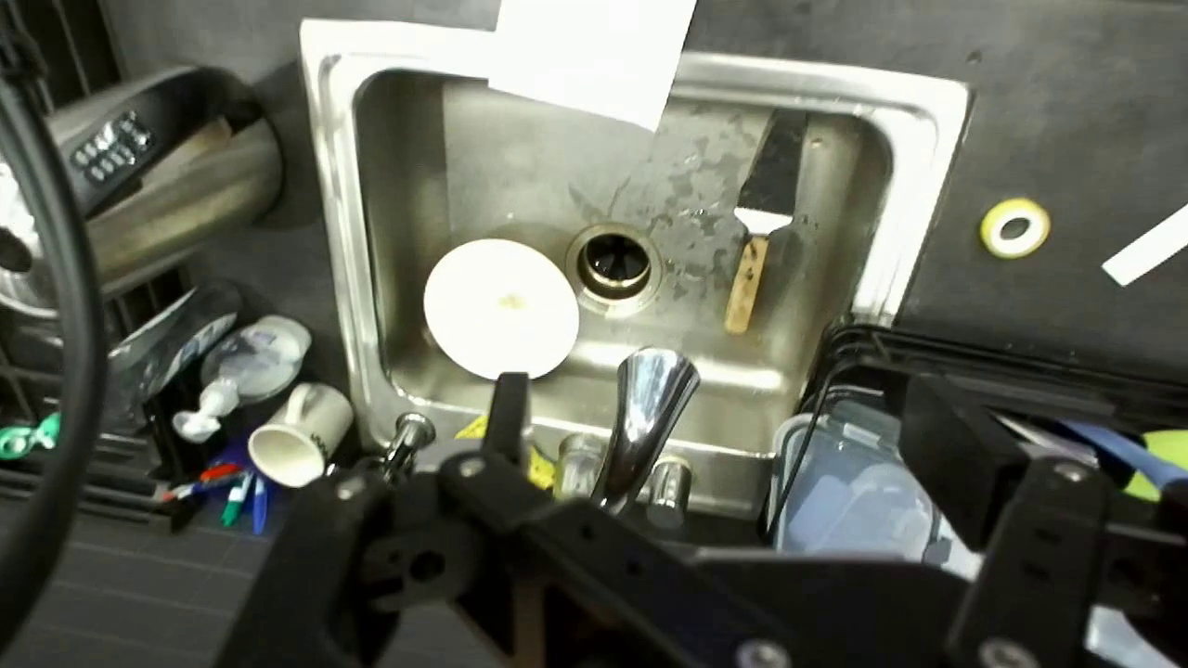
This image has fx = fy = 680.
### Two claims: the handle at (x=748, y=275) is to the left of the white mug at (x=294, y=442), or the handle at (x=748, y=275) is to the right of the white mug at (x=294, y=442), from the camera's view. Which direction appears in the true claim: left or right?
Right

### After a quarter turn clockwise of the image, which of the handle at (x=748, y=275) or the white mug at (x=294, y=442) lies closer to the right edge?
The handle

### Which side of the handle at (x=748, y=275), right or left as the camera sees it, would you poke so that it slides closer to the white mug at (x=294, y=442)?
Right

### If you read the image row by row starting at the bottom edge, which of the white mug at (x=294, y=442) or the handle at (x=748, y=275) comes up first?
The white mug

